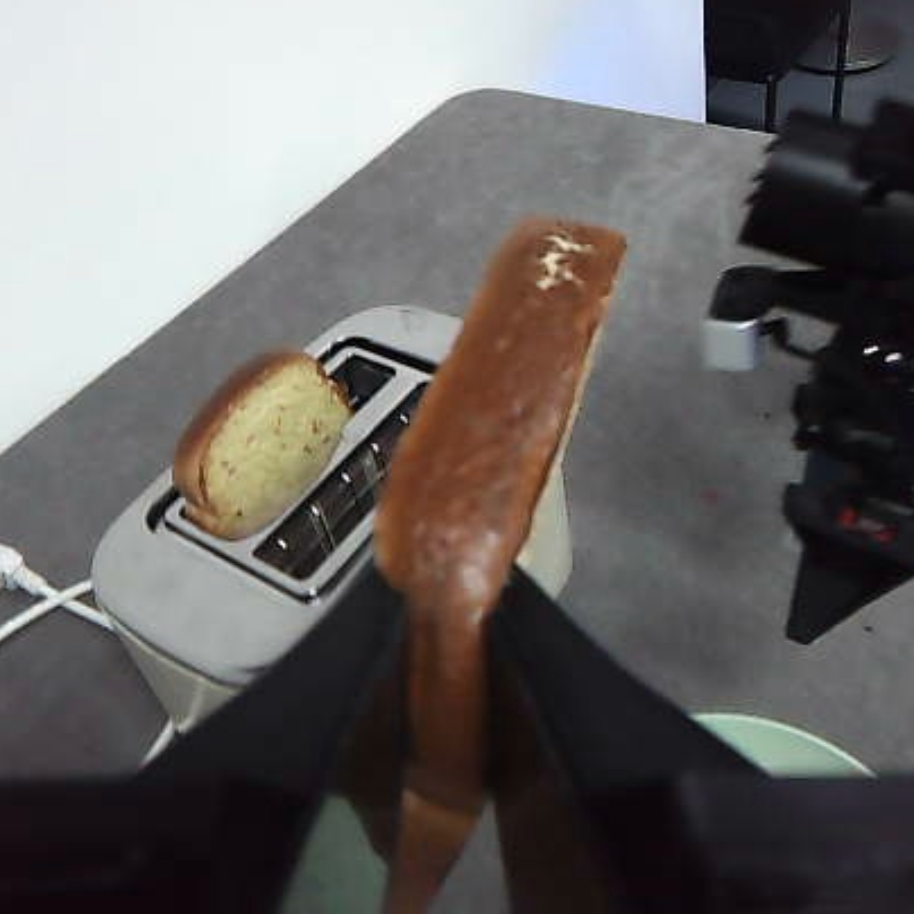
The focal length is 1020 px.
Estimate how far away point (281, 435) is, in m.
0.53
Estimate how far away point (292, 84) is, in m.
1.01
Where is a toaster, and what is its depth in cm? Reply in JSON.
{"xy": [204, 609], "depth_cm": 47.2}
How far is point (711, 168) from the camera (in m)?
1.00
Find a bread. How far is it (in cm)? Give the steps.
Pixel: (263, 437)
Edges: (188, 513), (326, 376)
Apparent size = √((326 - 188)² + (513 - 376)²) = 194 px
Real size ≈ 10.0 cm
Distance from the camera = focal length × real size / apparent size = 1020 × 10.0 / 194 = 52.6 cm
